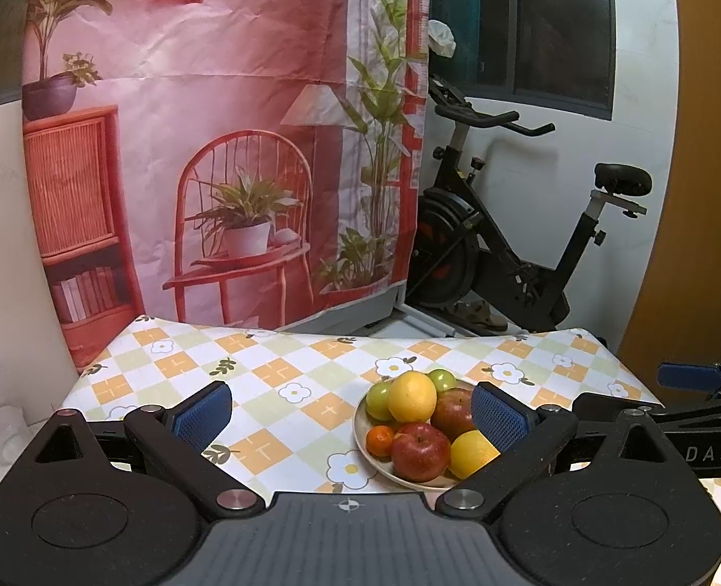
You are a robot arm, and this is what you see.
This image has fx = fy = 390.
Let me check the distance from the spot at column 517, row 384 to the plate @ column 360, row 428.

26.5 centimetres.

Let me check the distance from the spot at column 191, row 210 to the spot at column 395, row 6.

92.8 centimetres.

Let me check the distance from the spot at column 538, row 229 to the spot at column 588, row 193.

27.4 centimetres.

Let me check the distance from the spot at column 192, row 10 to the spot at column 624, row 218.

153.9 centimetres.

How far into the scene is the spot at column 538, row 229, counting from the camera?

146.6 centimetres.

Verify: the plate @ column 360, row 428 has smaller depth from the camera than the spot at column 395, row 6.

Yes.

